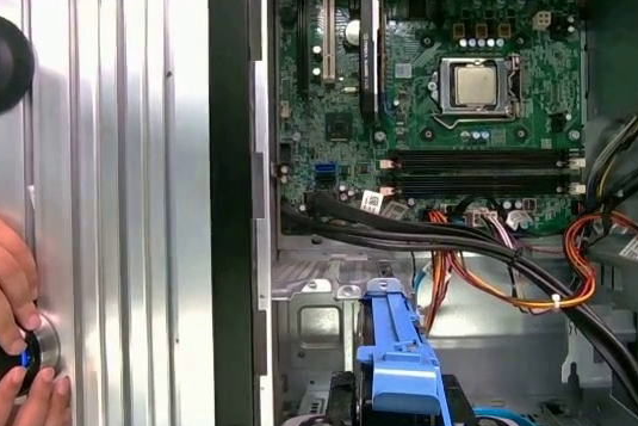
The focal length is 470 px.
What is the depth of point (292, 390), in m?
0.393
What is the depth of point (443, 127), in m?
0.381
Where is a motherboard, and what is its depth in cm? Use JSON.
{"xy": [429, 82], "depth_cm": 37.9}
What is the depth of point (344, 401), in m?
0.125
